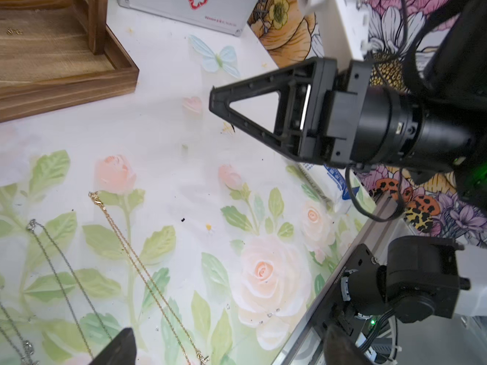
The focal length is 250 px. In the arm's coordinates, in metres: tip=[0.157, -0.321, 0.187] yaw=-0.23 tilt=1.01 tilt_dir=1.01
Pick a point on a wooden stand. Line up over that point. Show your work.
Wooden stand: at (10, 56)
Spot straight below the gripper: (147, 338)
Gap right in the picture ≈ -0.195 m
Gap up in the picture ≈ 0.275 m
Picture right, in the arm's axes = (cos(yaw), sin(yaw)) = (cos(-0.23), sin(-0.23)) = (0.974, -0.228)
Picture up, in the arm's axes = (-sin(yaw), cos(yaw)) = (0.228, 0.974)
Move = gap right × picture right + gap up × picture up = -0.195 × (0.974, -0.228) + 0.275 × (0.228, 0.974) = (-0.127, 0.312) m
Goal = tip + move = (0.157, -0.321) + (-0.127, 0.312) = (0.030, -0.009) m
Length of the move = √((-0.127)² + 0.312²) = 0.337 m
Lined up already (within 0.02 m)? 0.337 ≥ 0.02, so no
